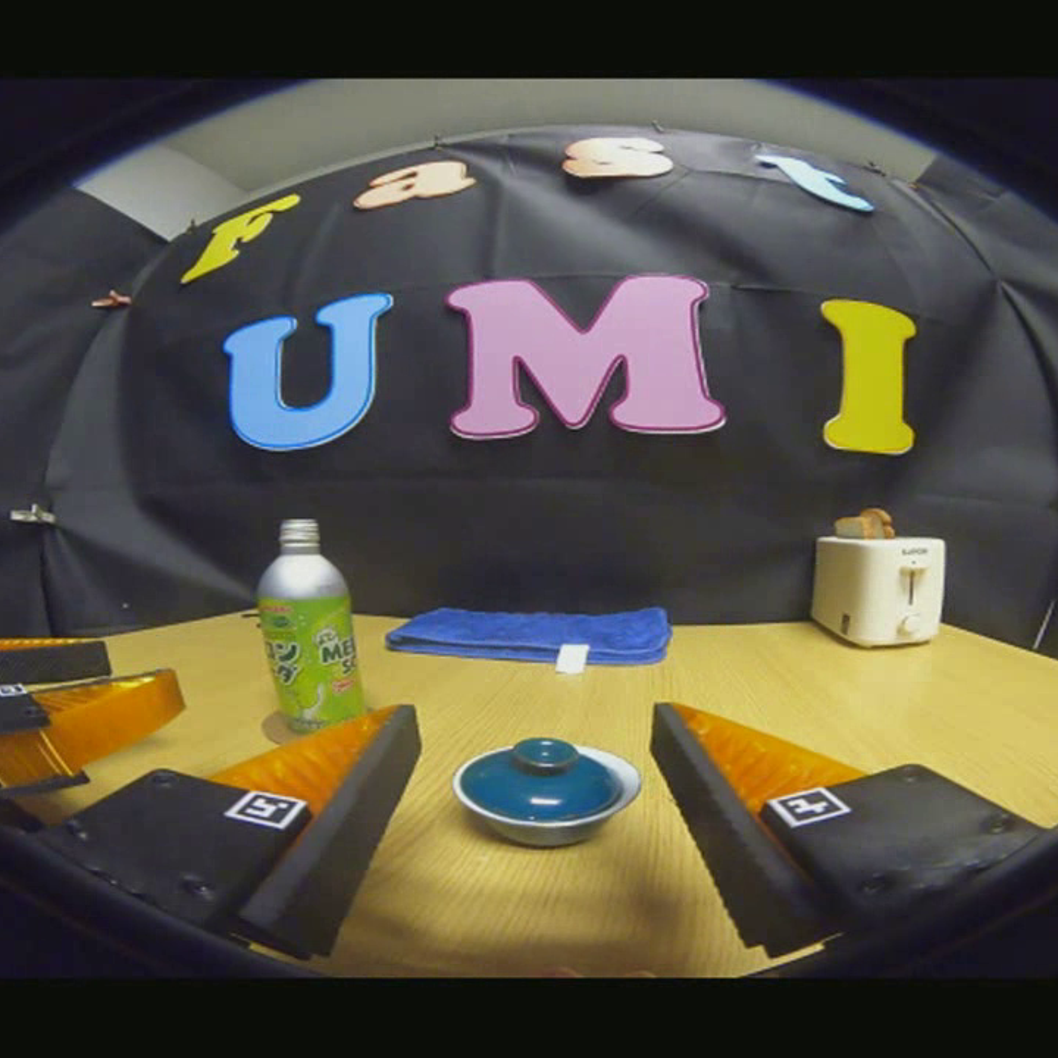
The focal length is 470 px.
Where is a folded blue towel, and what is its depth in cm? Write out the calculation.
Position in the image: (534, 634)
Edges: (387, 642), (670, 640)
Apparent size = sqrt((670 - 387)^2 + (642 - 640)^2) = 283 px
Physical size ≈ 36.7 cm
Distance = focal length * physical size / apparent size = 470 * 36.7 / 283 = 61.0 cm
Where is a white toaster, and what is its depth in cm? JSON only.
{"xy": [880, 588], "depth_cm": 44.3}
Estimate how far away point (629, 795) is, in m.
0.17
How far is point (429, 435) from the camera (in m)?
0.65
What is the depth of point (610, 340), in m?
0.58
